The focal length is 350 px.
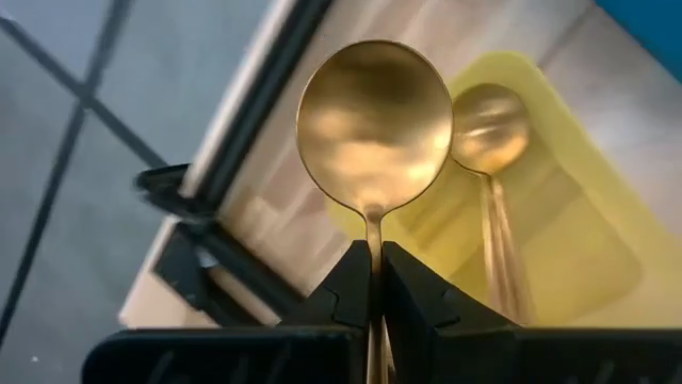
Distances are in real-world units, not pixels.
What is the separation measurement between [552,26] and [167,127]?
1370 millimetres

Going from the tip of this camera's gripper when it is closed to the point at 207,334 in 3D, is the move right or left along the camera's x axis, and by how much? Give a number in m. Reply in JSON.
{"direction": "left", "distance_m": 0.024}

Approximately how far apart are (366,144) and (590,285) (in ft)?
0.702

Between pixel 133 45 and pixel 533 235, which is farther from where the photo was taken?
pixel 133 45

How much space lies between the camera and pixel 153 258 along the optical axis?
0.321m

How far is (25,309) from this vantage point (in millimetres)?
1896

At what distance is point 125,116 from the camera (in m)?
1.361

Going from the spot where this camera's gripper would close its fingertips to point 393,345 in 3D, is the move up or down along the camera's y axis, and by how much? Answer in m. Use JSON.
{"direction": "down", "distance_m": 0.017}

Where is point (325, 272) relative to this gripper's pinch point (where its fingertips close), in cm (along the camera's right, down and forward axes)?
(-2.6, 4.5, 17.8)

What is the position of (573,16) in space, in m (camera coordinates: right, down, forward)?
(0.134, -0.104, 0.199)

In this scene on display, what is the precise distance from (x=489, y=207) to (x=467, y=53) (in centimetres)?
9.9

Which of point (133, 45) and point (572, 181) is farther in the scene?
point (133, 45)

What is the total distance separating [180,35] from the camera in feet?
3.936

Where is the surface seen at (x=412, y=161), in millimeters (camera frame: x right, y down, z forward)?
(20, -10, 103)

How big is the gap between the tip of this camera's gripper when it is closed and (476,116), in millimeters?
124

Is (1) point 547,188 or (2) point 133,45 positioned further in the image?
(2) point 133,45

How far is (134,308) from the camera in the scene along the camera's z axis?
365 mm

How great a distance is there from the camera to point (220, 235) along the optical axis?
0.971 feet

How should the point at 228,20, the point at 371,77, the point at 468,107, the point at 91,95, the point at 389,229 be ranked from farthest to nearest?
the point at 91,95 → the point at 228,20 → the point at 389,229 → the point at 468,107 → the point at 371,77

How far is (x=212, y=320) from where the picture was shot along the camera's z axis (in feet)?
1.033

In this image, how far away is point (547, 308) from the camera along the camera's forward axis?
9.41 inches

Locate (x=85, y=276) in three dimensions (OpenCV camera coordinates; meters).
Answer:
(-1.258, 0.398, 1.662)

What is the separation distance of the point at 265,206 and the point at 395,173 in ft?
0.673

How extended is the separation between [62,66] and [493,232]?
5.974ft

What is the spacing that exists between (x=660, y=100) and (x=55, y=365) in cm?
269.9

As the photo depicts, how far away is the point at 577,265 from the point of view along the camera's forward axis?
0.227 meters

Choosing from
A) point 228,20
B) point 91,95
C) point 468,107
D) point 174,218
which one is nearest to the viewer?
point 468,107
